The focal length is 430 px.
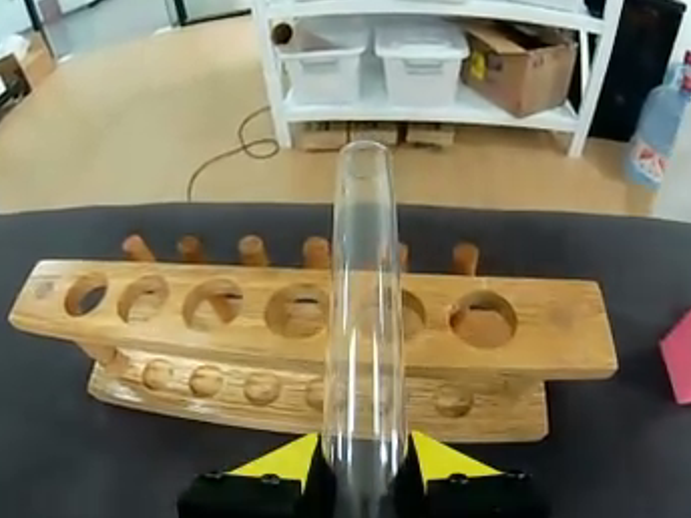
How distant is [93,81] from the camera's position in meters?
2.450

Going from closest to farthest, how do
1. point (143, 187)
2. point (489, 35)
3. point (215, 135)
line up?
point (489, 35) → point (143, 187) → point (215, 135)

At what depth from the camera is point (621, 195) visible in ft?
4.316

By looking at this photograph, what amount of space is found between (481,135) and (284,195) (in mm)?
793

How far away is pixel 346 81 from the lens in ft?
4.527

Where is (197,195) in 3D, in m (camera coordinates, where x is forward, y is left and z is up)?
(1.518, 0.554, 0.240)

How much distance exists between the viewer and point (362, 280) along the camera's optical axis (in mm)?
124

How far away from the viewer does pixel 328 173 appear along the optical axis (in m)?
1.504

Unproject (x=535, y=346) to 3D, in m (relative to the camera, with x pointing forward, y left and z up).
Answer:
(0.120, -0.058, -0.027)

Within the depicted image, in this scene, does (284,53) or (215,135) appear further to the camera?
(215,135)

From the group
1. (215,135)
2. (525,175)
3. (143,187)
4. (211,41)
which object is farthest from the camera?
(211,41)

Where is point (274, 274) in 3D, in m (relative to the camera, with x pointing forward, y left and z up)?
(0.147, 0.025, -0.005)

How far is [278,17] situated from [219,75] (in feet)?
3.639

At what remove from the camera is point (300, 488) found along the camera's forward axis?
0.076 metres

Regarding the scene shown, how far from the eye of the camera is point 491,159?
146.9cm

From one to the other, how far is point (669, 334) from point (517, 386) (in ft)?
0.353

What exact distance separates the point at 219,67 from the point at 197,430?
8.016ft

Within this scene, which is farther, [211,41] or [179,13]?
[179,13]

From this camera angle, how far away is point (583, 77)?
127.0 cm

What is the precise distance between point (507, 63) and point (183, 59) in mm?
2051

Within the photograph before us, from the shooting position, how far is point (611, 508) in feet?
0.485

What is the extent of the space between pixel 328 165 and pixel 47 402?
1399 mm

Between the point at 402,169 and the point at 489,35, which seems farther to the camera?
the point at 402,169
